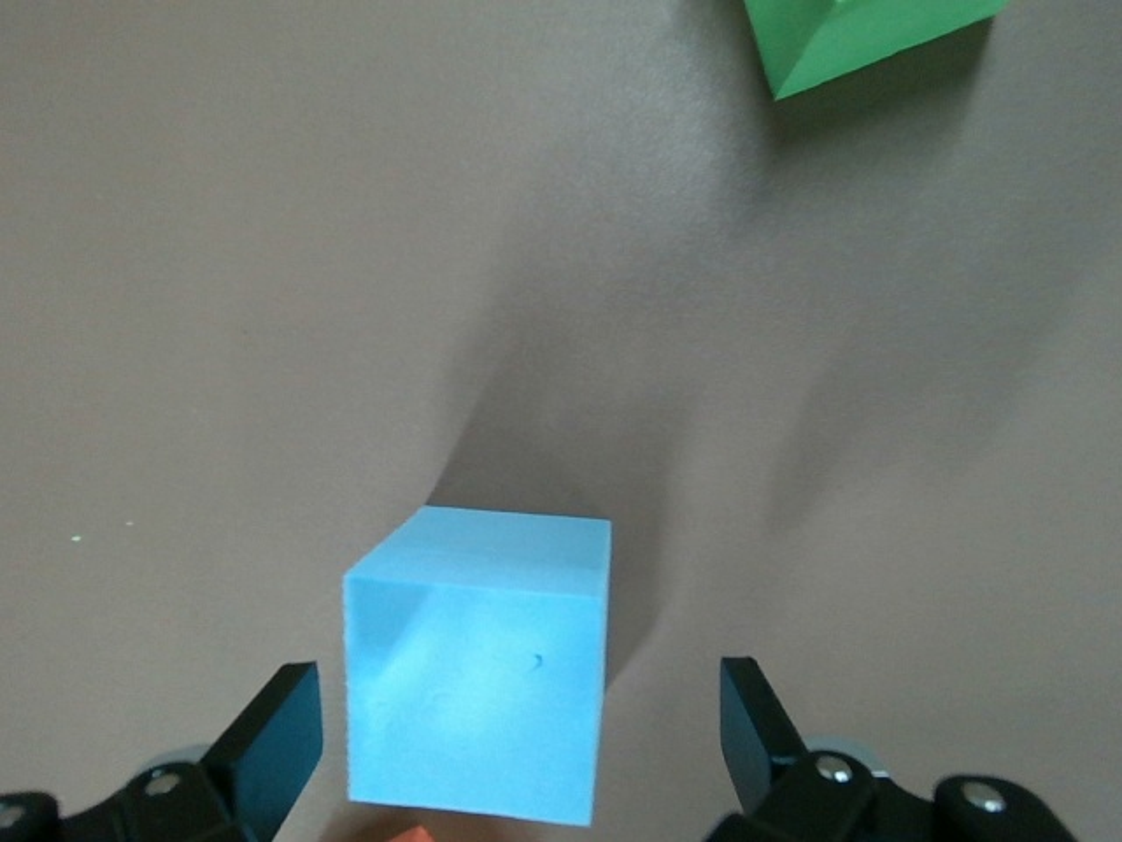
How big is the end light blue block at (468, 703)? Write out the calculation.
Real size ~ 8.0 cm
Edges: (460, 808), (483, 511)
Apparent size = sqrt((483 - 460)**2 + (808 - 511)**2) = 298 px
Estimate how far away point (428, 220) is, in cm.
20.4
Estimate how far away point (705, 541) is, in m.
0.209
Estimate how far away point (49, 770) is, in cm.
25.2
